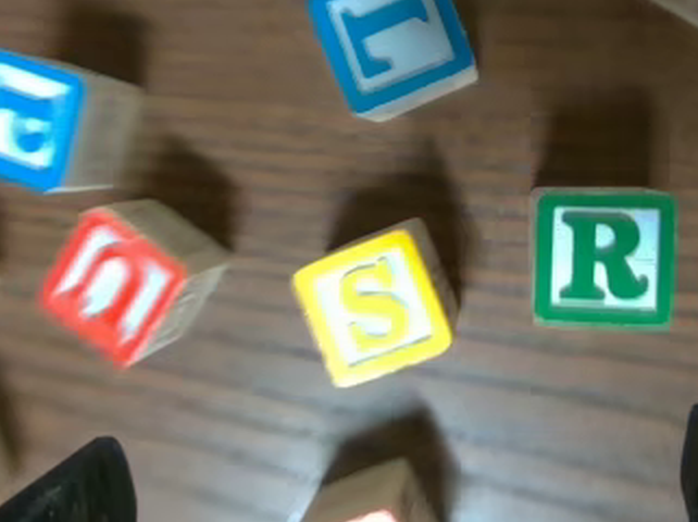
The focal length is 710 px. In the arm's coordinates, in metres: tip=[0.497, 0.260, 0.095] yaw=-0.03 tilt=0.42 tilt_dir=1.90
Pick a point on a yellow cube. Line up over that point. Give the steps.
Yellow cube: pixel (375, 294)
Spot straight below the gripper: (432, 368)
Offset right in the picture ≈ -0.014 m
Offset up in the picture ≈ 0.017 m
Picture right, in the arm's axes = (cos(yaw), sin(yaw)) = (cos(-0.03), sin(-0.03)) = (1.000, -0.030)
Picture up, in the arm's axes = (-sin(yaw), cos(yaw)) = (0.030, 1.000)
Move = offset right · picture right + offset up · picture up = -0.014 · (1.000, -0.030) + 0.017 · (0.030, 1.000) = (-0.013, 0.017) m
New position = tip + move = (0.497, 0.260) + (-0.013, 0.017) = (0.484, 0.277) m
Length of the move = √((-0.013)² + 0.017²) = 0.021 m
Lined up to begin with (within 0.02 m)? 0.021 ≥ 0.02, so no
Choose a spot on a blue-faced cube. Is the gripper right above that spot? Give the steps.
Blue-faced cube: pixel (46, 125)
Spot straight below the gripper: (432, 368)
Offset right in the picture ≈ -0.096 m
Offset up in the picture ≈ 0.056 m
Picture right, in the arm's axes = (cos(yaw), sin(yaw)) = (cos(-0.03), sin(-0.03)) = (1.000, -0.030)
Picture up, in the arm's axes = (-sin(yaw), cos(yaw)) = (0.030, 1.000)
Move = offset right · picture right + offset up · picture up = -0.096 · (1.000, -0.030) + 0.056 · (0.030, 1.000) = (-0.094, 0.059) m
New position = tip + move = (0.497, 0.260) + (-0.094, 0.059) = (0.403, 0.319) m
Length of the move = √((-0.094)² + 0.059²) = 0.111 m
Lined up (within 0.02 m)? 0.111 ≥ 0.02, so no
